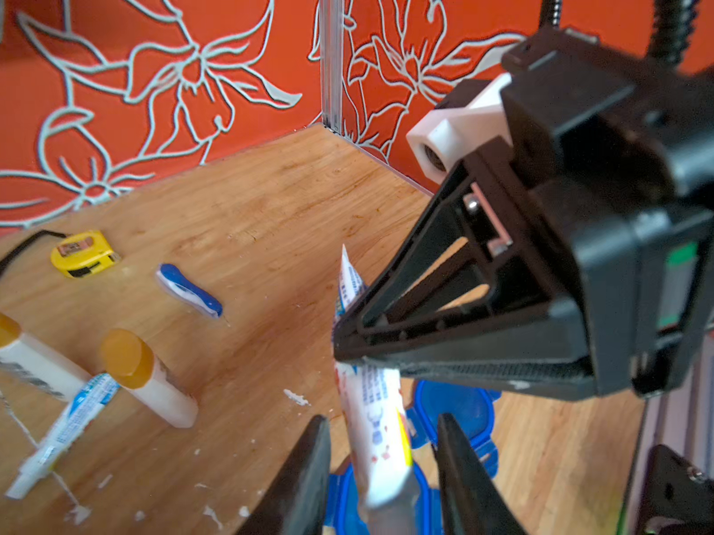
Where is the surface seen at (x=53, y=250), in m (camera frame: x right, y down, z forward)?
(-0.360, -0.019, 0.392)

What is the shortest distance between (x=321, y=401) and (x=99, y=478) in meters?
0.187

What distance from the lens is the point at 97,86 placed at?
0.432 meters

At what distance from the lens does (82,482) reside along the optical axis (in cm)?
27.5

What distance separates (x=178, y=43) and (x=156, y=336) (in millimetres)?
403

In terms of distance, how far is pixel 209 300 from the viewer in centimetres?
37.2

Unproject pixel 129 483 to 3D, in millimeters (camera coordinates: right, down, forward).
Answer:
(-189, 169, 275)

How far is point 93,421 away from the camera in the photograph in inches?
11.88

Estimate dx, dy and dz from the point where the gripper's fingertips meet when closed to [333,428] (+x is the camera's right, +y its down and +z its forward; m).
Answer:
(-0.030, 0.101, 0.208)

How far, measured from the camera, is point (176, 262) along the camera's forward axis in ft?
1.377

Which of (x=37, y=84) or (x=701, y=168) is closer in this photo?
(x=701, y=168)

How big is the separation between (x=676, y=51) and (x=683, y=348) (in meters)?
0.072

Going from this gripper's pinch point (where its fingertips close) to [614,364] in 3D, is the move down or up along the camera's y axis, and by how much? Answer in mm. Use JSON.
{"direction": "up", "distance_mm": 24}

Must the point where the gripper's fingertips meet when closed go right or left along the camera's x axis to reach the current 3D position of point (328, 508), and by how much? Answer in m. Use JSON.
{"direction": "left", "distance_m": 0.032}

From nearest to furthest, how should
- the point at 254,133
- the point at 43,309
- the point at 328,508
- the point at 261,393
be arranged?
the point at 328,508, the point at 261,393, the point at 43,309, the point at 254,133

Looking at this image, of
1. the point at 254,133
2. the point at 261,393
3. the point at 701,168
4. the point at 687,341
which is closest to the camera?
the point at 701,168

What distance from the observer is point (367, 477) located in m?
0.101

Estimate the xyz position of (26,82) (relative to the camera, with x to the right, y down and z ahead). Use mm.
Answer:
(-393, -207, 389)

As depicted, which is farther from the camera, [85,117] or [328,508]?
[85,117]

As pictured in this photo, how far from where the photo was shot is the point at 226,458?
28.7cm

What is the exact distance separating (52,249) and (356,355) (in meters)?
0.500

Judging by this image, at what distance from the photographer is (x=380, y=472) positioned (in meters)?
0.100

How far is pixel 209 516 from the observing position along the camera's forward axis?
26.3cm

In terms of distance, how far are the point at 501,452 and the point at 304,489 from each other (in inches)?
11.86

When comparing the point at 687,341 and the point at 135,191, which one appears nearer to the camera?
the point at 687,341

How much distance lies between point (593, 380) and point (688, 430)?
41.4cm

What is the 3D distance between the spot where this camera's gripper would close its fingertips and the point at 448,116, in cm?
13.9
